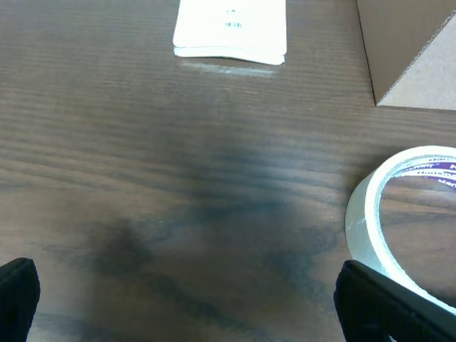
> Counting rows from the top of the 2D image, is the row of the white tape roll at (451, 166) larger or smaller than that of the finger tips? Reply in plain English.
The row number is smaller for the white tape roll at (451, 166).
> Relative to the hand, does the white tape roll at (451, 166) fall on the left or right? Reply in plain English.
Relative to the gripper, the white tape roll at (451, 166) is on the right.
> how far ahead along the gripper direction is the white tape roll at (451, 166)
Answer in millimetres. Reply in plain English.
Along the tool axis, the white tape roll at (451, 166) sits beyond the tool tip by 85 millimetres.
